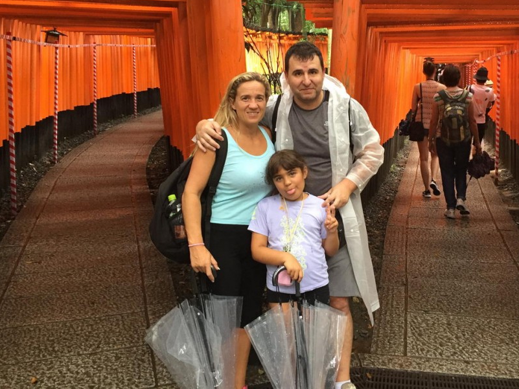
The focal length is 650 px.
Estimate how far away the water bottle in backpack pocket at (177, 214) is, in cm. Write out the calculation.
Edges: (172, 194), (179, 239)
True size ≈ 22.3 cm
Apparent size = sqrt((179 - 172)^2 + (239 - 194)^2) = 46 px
Distance from the camera = focal length * true size / apparent size = 650 * 22.3 / 46 = 315.1 cm
